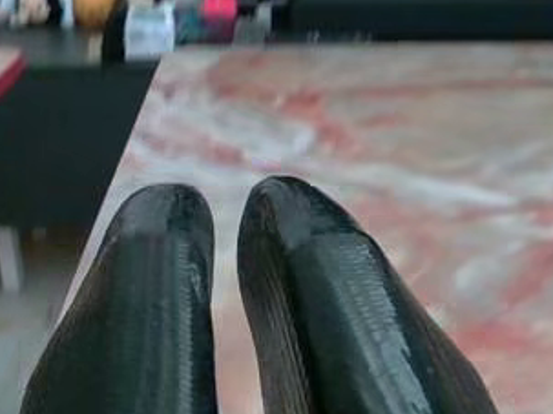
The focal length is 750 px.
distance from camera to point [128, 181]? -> 47.9 cm
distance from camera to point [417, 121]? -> 58.5 cm
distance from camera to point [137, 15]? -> 126.1 cm
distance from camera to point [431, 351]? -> 6.8 cm
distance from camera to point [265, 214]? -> 9.1 cm
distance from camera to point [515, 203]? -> 46.3 cm
